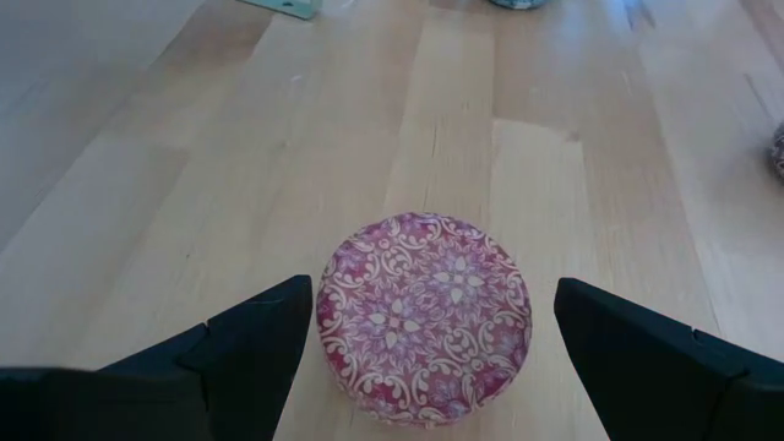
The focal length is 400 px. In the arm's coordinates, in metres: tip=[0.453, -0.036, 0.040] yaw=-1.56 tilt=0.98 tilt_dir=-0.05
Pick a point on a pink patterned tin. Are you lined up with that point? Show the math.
Pink patterned tin: pixel (423, 312)
Going straight down, the gripper lands at: (430, 299)
Offset right in the image ≈ -0.002 m
Offset up in the image ≈ -0.004 m
Image right, in the arm's axes = (cos(yaw), sin(yaw)) = (cos(-1.56), sin(-1.56)) = (0.011, -1.000)
Image up, in the arm's axes = (-sin(yaw), cos(yaw)) = (1.000, 0.011)
Move = offset right × image right + offset up × image up = -0.002 × (0.011, -1.000) + (-0.004) × (1.000, 0.011) = (-0.004, 0.002) m
New position = tip + move = (0.453, -0.036) + (-0.004, 0.002) = (0.449, -0.034) m
Length of the move = √((-0.004)² + 0.002²) = 0.004 m
Lined up (within 0.02 m)? 0.004 < 0.02, so yes
